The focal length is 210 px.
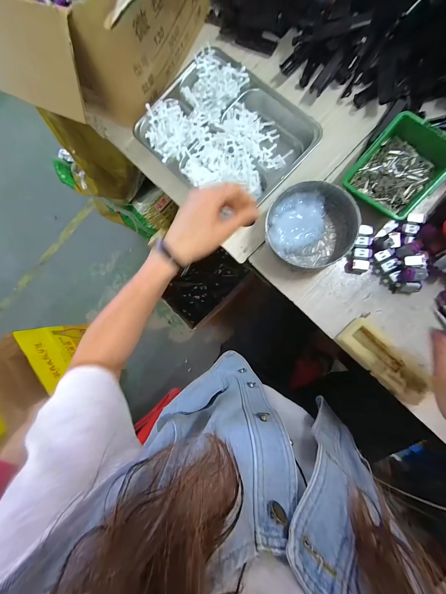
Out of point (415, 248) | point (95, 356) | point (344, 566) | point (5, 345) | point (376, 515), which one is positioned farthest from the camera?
point (5, 345)

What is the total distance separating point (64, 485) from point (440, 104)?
0.71m

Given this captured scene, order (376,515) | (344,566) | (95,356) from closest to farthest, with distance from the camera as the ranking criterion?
(344,566) < (376,515) < (95,356)

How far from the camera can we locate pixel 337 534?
6.95 inches

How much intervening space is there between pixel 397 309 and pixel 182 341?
0.96 metres

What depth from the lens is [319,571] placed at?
0.16 m

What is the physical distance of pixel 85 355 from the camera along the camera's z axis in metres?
0.29

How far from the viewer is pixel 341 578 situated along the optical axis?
159 mm

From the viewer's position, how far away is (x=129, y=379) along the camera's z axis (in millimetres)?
1085

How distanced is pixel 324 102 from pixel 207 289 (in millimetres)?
611

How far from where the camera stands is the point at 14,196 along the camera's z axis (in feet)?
5.01

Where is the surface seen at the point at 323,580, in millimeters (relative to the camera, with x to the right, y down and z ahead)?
(74, 209, 158)

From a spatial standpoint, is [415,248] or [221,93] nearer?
[415,248]

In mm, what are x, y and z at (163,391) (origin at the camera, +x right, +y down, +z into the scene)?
(-301, 480, 1092)

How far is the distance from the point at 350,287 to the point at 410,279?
0.08 meters

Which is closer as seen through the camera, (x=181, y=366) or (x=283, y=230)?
(x=283, y=230)

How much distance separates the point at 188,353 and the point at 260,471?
958mm

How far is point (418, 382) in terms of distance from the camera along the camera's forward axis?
1.010ft

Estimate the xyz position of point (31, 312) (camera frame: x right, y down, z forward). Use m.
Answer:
(-1.182, 0.096, 1.323)

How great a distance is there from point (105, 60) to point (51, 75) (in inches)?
3.20

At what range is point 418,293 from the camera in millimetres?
334

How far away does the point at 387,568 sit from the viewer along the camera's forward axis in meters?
0.15

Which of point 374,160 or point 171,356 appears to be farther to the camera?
point 171,356
